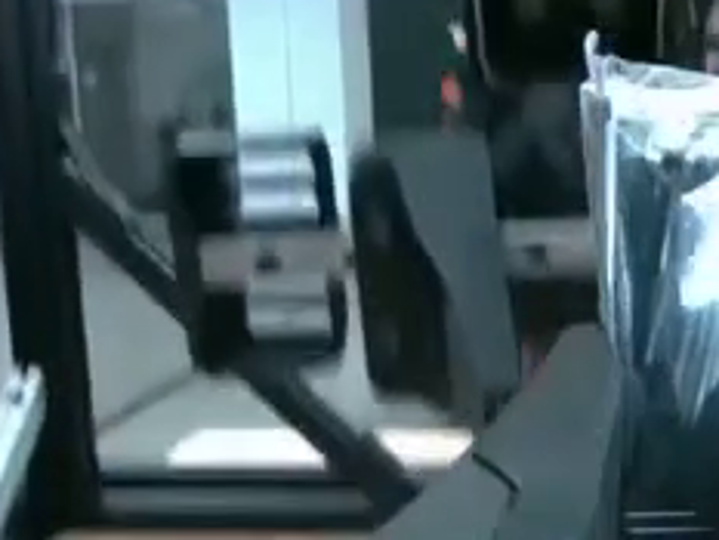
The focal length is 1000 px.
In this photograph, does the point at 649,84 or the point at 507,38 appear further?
the point at 507,38

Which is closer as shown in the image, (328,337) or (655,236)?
(655,236)

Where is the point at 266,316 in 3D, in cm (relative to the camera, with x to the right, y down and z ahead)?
(-1.9, 1.0, 23.6)

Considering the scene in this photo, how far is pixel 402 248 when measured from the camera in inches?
8.18

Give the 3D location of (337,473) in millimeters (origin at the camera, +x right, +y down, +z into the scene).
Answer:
(-10, 135, 695)

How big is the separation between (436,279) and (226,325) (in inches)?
2.47

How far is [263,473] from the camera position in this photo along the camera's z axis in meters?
0.713

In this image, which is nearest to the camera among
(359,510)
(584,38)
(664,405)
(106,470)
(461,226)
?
(664,405)

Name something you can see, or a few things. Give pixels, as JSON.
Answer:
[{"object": "clear-wrapped silver stick", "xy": [671, 226]}]

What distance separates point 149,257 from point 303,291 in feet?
1.436

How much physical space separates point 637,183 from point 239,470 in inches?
25.80

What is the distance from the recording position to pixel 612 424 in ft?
0.261

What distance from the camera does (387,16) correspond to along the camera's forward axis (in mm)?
4455

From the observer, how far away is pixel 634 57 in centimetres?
22.5

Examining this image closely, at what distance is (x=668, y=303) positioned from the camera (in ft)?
0.310

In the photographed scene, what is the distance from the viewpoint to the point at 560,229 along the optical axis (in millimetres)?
223

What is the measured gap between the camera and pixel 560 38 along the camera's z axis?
226 mm

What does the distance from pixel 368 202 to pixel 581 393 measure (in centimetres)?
13.0
